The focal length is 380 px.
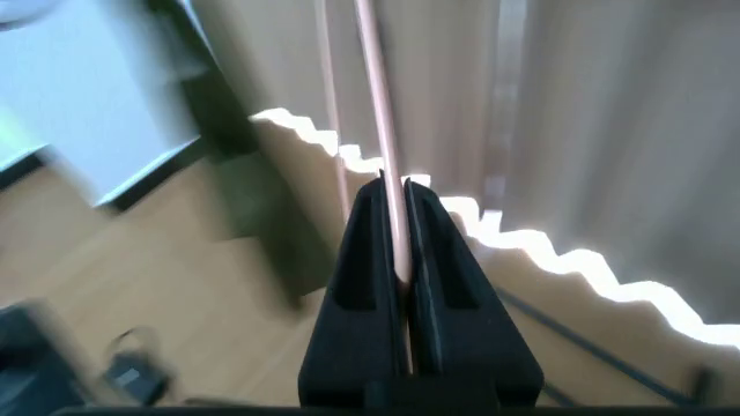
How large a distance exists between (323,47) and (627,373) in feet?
3.794

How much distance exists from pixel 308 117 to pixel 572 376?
1155mm

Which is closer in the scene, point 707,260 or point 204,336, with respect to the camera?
point 707,260

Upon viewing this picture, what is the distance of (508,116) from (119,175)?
1513 millimetres

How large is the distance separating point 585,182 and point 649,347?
45.0 cm

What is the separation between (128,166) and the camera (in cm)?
155.7

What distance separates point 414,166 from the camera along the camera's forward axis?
1.244m

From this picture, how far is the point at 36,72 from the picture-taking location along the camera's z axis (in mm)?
1186

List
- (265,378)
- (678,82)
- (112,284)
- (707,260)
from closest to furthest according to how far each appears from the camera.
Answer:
1. (678,82)
2. (707,260)
3. (265,378)
4. (112,284)

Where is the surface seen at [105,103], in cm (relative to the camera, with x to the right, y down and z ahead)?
(-98.7, -40.4, 139.1)

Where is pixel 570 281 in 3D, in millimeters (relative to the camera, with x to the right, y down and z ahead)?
(573, 201, 1064)

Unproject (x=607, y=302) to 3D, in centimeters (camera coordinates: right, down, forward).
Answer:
(64.5, 24.7, 101.0)

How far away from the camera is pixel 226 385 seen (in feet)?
3.555

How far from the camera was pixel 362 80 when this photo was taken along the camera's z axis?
3.672 ft

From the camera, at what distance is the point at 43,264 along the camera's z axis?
150.0 cm

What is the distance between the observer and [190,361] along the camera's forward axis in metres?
1.148

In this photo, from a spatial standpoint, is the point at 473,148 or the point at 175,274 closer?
the point at 473,148

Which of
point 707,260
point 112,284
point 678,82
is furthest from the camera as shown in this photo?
point 112,284

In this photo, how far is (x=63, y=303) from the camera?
4.464 feet

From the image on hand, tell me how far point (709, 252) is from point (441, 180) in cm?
67.0

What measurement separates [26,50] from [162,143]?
21.96 inches

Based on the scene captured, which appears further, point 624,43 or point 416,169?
point 416,169

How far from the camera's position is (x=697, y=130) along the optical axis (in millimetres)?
661
